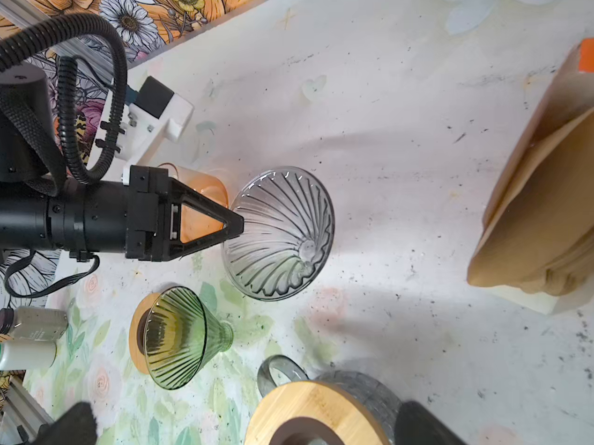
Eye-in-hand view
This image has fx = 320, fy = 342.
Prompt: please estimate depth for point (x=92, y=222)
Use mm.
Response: Approximately 216 millimeters.

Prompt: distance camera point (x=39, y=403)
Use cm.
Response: Approximately 52.1 centimeters.

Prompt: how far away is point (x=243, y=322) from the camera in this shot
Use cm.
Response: Approximately 36.2 centimeters.

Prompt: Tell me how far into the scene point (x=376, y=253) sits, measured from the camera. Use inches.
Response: Approximately 12.4 inches.

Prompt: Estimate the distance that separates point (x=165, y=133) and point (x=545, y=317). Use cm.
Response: Approximately 32.1 centimeters.

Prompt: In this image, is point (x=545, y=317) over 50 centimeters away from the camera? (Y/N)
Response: N.

